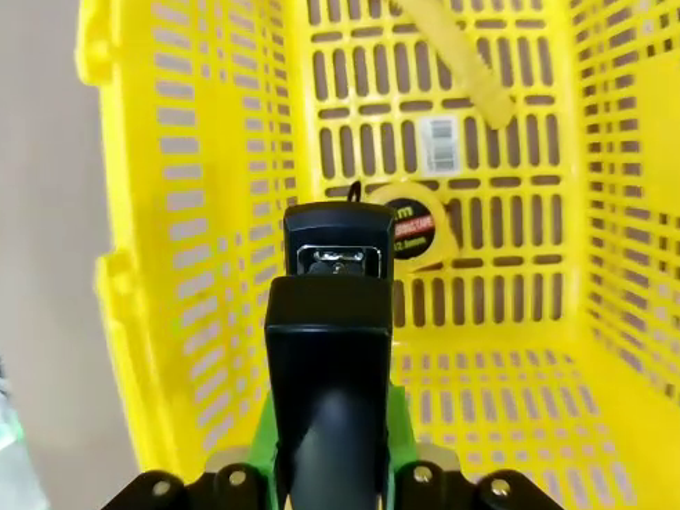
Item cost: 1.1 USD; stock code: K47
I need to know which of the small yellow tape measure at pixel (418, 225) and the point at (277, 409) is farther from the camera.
small yellow tape measure at pixel (418, 225)

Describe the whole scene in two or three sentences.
A black gripper with green parts points down into a bright yellow plastic basket with slotted sides and base. Inside the basket are a round yellow item with a black label and a long yellow object, and a white barcode label is also visible. A plain greyish surface can be seen outside the basket on the left.

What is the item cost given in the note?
The item cost is 1.1 USD.

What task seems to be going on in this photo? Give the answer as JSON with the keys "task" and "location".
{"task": "picking up or placing items with a gripper", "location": "a yellow plastic basket"}

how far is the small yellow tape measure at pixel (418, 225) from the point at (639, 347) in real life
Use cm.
15.4

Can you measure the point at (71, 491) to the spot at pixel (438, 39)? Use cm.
55.1

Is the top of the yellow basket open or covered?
The top of the yellow basket is open.

